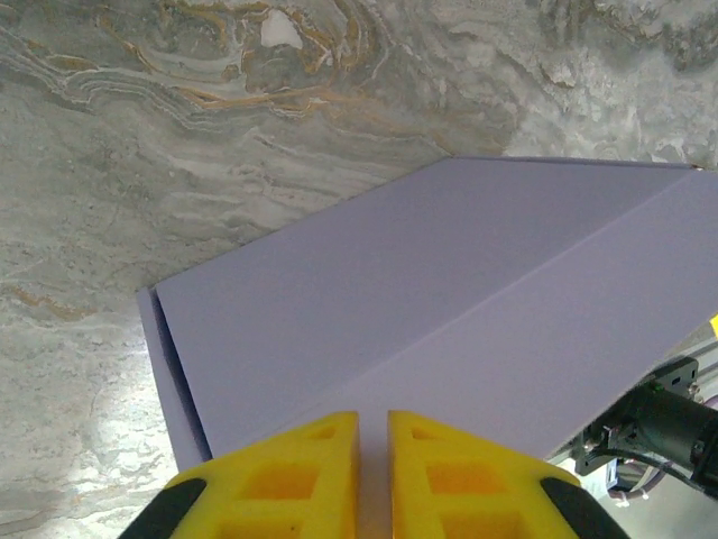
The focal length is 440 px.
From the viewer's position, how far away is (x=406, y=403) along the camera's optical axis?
0.108 m

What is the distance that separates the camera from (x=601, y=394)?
0.112m

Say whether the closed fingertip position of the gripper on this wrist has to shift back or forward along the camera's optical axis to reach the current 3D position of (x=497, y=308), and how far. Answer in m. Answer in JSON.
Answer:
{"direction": "forward", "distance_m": 0.035}

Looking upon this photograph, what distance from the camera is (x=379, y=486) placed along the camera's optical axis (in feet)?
0.290

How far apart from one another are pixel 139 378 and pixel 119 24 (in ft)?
0.536

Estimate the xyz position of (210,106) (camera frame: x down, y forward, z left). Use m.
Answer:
(-0.079, 0.211, 0.074)

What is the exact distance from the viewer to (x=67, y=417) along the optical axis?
20.6 cm

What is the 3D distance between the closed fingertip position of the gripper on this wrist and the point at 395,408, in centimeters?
1.5

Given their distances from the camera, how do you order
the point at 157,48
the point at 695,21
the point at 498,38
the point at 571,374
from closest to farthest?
1. the point at 571,374
2. the point at 157,48
3. the point at 498,38
4. the point at 695,21

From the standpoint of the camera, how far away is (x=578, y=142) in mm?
340

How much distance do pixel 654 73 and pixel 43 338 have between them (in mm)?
472

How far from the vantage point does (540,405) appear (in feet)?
0.357

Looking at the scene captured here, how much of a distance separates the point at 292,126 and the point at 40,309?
5.74 inches

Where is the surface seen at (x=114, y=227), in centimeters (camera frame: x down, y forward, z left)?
(-2.0, 20.1, 11.5)

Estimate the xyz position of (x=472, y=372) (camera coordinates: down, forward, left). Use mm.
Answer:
(26, 114, -28)

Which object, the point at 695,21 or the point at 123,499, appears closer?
the point at 123,499

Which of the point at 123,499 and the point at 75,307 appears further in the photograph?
the point at 123,499

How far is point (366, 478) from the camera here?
9.0cm

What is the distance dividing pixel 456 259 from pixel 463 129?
0.524 ft

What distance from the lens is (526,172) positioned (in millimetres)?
218

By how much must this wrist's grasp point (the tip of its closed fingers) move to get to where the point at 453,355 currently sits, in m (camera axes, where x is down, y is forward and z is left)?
(-0.012, 0.024, -0.022)

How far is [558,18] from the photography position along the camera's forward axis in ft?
1.006

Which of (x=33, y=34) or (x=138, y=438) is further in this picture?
(x=138, y=438)

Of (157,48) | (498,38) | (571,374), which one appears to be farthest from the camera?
(498,38)

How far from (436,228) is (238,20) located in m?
0.139

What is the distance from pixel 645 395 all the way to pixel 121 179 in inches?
19.06

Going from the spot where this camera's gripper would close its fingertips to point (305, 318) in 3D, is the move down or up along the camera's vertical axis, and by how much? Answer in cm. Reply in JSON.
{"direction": "up", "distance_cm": 1.9}
